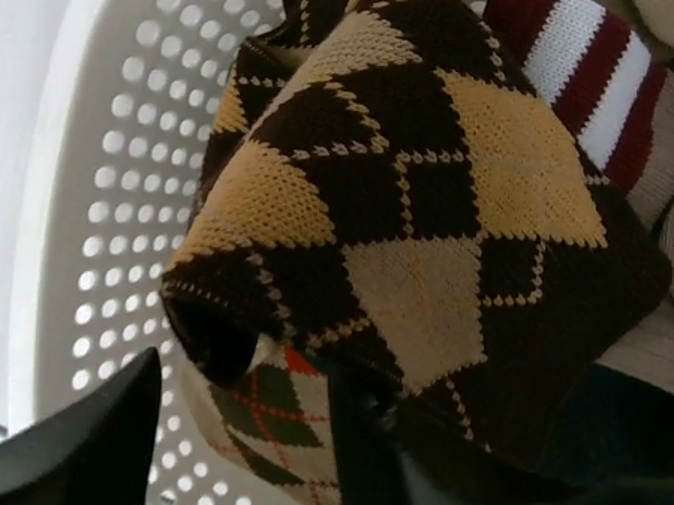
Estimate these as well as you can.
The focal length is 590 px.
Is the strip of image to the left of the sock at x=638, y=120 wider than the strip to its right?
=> Yes
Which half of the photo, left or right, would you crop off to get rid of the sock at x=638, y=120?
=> Right
